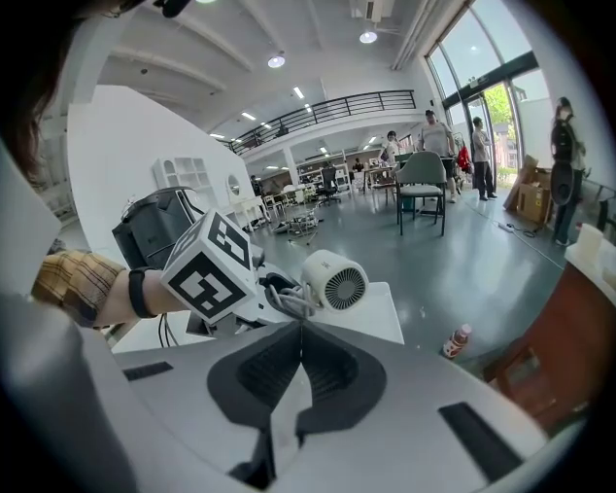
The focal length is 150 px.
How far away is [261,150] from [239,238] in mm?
5948

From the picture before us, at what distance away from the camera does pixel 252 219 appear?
350.4cm

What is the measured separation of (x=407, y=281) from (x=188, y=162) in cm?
334.8

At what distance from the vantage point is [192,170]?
2016mm

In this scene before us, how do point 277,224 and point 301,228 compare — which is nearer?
point 301,228

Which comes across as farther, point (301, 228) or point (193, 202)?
point (301, 228)

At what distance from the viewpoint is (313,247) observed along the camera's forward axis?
161.8 cm

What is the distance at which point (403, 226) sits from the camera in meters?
1.546

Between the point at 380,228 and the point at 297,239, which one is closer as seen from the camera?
the point at 380,228

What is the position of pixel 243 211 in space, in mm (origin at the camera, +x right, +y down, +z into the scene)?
(-1442, -787, 3094)

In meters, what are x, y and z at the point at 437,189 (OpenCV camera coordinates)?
(1.264, -0.566, 1.115)

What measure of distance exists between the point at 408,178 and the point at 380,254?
71.9cm

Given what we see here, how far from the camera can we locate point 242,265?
0.402 ft

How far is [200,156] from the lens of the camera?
2.217 metres

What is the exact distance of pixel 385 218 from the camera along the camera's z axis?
1907 mm

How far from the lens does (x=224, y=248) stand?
0.114 meters

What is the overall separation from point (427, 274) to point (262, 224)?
348.9cm

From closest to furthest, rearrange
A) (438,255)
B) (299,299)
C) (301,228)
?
(299,299) → (438,255) → (301,228)

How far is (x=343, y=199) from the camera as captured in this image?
3938 millimetres

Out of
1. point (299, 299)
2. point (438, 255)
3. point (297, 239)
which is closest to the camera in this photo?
point (299, 299)

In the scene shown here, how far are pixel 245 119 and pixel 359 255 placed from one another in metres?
7.329

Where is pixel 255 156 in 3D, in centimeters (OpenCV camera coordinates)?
(-196.1, -337.7, 483.0)

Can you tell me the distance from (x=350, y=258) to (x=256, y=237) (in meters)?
1.853
